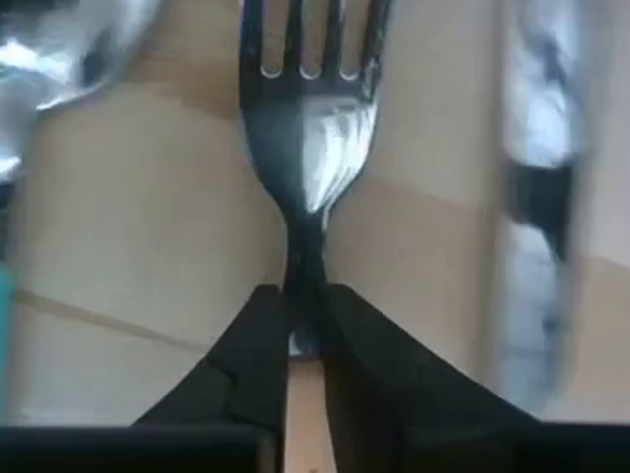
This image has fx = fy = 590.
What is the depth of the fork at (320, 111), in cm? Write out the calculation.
True span ≈ 2.4 cm
Opposite edges: (241, 98), (375, 120)
Apparent span = √((375 − 241)² + (120 − 98)²) = 136 px
Depth = focal length × true span ÷ apparent span = 590 × 2.4 ÷ 136 = 10.4 cm
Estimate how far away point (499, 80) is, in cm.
10.4
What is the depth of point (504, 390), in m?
0.122
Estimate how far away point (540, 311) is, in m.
0.117
